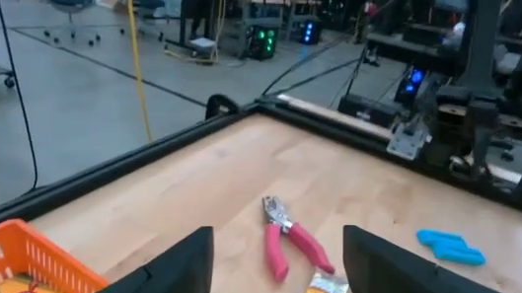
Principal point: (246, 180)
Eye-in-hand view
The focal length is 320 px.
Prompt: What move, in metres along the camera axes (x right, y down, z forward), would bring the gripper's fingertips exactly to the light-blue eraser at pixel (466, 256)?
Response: 0.255, 0.072, 0.272

